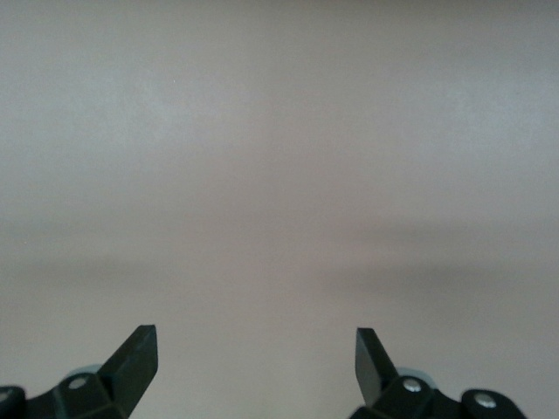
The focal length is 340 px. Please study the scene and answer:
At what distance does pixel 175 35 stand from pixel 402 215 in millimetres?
454

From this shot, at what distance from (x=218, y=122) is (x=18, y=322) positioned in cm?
50.4

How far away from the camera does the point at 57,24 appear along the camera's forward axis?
50.9cm

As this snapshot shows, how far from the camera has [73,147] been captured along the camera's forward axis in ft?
1.778

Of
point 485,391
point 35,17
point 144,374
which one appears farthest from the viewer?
point 35,17

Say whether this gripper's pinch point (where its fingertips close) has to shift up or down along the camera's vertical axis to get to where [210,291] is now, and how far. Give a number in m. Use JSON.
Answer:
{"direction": "down", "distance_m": 0.078}

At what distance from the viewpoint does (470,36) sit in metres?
0.505

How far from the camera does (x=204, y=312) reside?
588 mm

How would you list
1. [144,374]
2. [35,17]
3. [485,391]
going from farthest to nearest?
[35,17] → [144,374] → [485,391]

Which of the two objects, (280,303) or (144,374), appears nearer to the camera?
(144,374)

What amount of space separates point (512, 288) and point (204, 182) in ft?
1.800

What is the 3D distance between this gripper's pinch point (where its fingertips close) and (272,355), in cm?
48.0

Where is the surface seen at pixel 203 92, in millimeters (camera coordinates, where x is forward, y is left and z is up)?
(524, 121, 184)

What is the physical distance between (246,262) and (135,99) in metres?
0.315

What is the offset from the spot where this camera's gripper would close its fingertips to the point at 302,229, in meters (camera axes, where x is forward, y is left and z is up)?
(0.396, -0.045, 0.030)

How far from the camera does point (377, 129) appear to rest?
530 mm

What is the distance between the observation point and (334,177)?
1.786ft

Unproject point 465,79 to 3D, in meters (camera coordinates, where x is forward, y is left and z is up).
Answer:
(0.516, -0.284, 0.202)

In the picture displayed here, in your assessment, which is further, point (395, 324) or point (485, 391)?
point (395, 324)

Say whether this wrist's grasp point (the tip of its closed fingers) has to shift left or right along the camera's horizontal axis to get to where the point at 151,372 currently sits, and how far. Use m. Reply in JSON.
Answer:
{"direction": "left", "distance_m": 0.045}

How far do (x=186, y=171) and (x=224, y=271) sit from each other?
17.8 centimetres

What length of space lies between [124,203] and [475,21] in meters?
0.617

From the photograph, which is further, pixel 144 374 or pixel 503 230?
pixel 503 230

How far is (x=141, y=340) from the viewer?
13.4 cm

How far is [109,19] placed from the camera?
50.7 cm

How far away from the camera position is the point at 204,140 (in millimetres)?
537

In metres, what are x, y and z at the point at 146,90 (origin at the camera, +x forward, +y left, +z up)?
(0.525, 0.212, 0.188)
